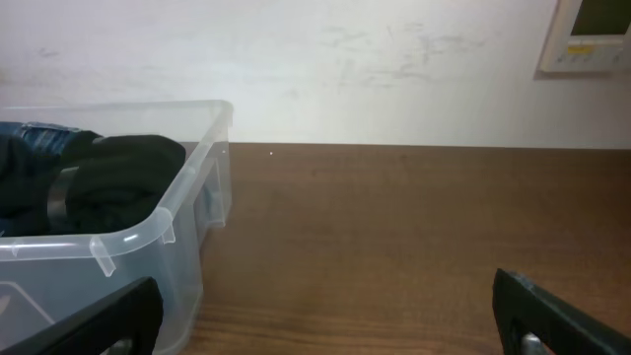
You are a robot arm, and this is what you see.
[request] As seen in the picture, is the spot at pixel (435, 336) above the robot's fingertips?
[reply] No.
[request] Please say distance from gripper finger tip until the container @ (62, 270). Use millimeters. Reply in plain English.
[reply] I estimate 192 mm.
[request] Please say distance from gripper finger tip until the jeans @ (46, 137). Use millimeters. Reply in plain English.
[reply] I estimate 429 mm.
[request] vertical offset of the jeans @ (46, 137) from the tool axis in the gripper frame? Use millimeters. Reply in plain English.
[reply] It's 43 mm down in the gripper's frame.
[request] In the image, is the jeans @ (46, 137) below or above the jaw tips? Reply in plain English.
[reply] The jeans @ (46, 137) appears above the jaw tips in the image.
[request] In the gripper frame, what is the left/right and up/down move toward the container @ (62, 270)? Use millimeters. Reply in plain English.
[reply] It's 159 mm left and 67 mm down.
